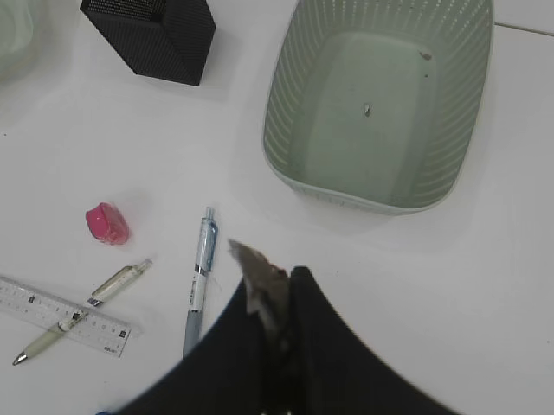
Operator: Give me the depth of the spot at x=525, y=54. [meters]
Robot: About 0.418 meters
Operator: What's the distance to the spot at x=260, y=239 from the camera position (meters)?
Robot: About 0.400 meters
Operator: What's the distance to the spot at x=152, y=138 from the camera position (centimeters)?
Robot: About 43.4 centimeters
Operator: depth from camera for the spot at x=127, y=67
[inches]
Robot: About 17.9 inches
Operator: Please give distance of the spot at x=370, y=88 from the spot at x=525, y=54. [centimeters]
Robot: About 15.4 centimeters
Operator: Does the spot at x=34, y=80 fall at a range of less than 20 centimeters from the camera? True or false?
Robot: False
